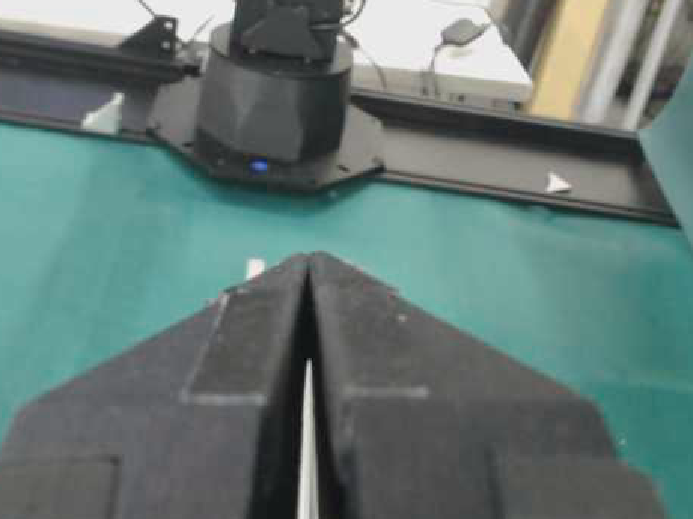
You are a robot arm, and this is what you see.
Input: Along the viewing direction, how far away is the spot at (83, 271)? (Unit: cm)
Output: The depth is 62.6 cm.
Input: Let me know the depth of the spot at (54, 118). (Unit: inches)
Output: Around 30.9 in.
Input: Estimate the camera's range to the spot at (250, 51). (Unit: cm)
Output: Its depth is about 68.4 cm.
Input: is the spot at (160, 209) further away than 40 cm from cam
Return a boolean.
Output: true
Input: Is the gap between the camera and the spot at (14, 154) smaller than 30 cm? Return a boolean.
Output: false
